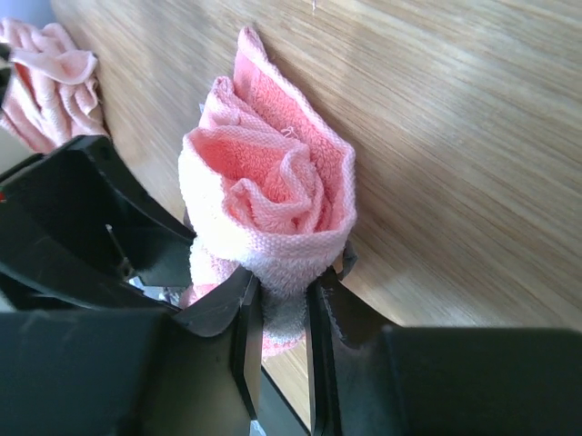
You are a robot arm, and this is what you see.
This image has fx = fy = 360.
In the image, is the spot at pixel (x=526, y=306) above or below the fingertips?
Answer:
below
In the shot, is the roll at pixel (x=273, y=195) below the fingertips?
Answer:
no
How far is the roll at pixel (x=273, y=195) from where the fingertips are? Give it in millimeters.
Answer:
36
